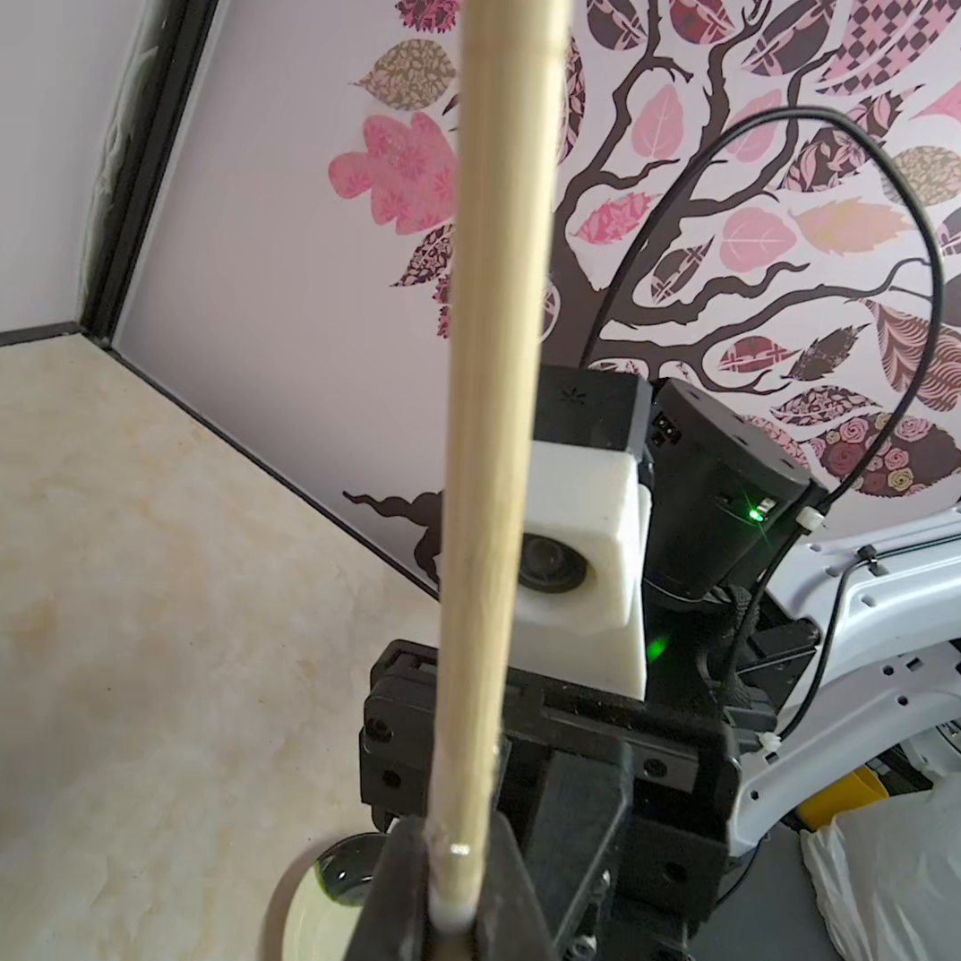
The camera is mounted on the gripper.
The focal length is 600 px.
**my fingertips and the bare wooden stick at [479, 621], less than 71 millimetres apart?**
yes

